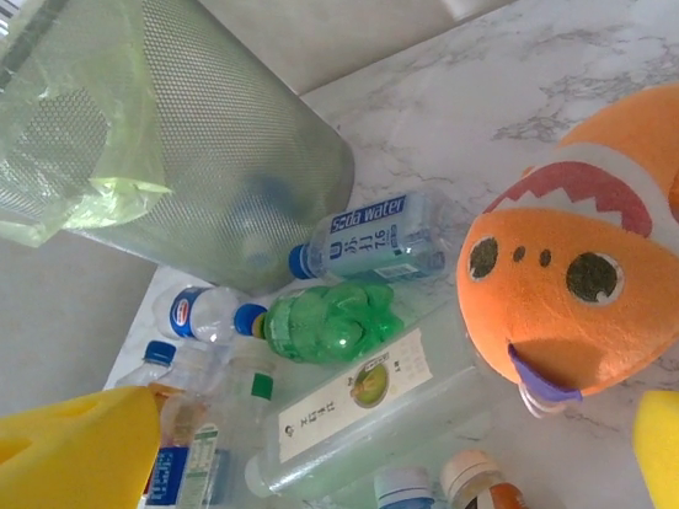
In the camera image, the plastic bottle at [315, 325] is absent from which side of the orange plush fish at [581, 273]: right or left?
right
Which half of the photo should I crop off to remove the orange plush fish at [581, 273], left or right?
right
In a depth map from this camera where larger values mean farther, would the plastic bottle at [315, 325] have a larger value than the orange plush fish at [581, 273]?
yes
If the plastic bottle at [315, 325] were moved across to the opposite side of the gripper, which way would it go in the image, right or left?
right
